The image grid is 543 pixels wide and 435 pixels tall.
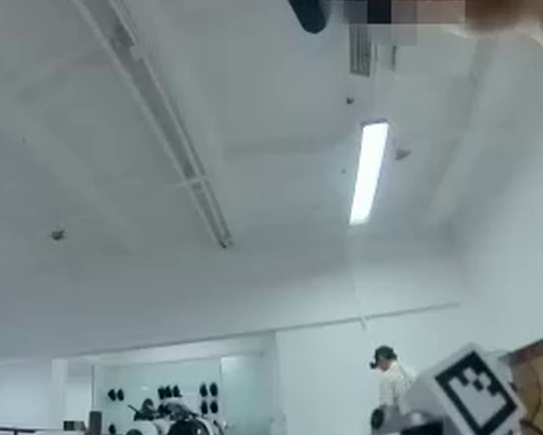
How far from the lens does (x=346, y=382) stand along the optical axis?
3409 mm

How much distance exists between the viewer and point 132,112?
8.735 feet

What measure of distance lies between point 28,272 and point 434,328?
6.20 meters

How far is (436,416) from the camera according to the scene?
0.16m

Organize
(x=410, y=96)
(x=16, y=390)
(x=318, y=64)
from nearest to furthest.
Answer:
(x=318, y=64) → (x=410, y=96) → (x=16, y=390)

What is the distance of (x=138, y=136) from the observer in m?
2.88

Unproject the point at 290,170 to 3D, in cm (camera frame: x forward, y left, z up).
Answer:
(359.1, -21.2, 51.8)

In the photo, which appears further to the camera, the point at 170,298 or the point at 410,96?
the point at 170,298

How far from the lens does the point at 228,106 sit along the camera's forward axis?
2.81 metres

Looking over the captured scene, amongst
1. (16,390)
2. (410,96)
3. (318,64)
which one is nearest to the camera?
(318,64)

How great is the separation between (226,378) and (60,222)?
4.19 m

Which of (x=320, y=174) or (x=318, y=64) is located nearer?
(x=318, y=64)

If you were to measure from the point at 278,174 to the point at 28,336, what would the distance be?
458.2 centimetres

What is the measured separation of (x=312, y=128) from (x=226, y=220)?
4.962 feet

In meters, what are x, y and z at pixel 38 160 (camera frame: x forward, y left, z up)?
(2.569, 2.240, 0.747)

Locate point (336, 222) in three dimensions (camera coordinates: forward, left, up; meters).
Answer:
(4.525, -0.909, -0.055)

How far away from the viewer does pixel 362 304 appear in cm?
387.5

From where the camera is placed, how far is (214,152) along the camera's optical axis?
3.10m

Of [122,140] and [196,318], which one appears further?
[196,318]

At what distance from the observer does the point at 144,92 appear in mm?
2445

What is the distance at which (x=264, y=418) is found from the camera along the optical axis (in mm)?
4835

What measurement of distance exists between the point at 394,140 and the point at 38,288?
549.8cm

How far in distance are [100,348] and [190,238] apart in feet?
7.06
